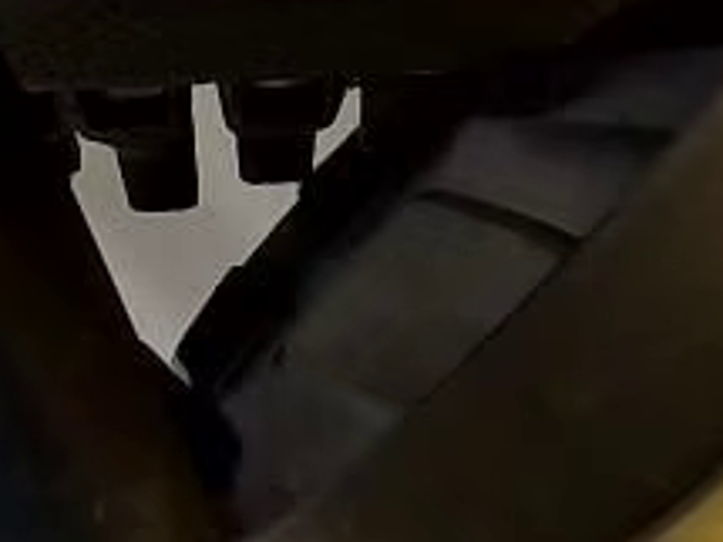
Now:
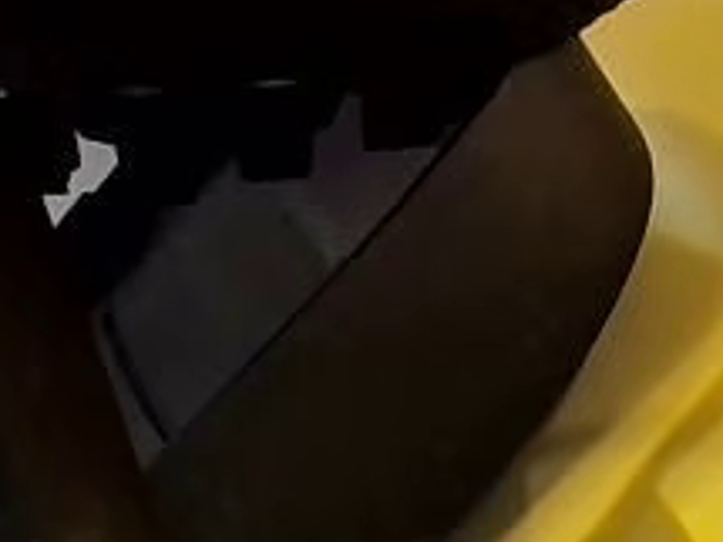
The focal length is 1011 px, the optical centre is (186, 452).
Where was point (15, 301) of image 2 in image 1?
on the gripper
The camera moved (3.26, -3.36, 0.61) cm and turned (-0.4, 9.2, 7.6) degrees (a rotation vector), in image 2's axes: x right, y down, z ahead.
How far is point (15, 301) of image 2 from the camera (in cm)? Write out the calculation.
In image 1: it moves with the camera, so can't triangulate
Depth ≈ 5.7 cm
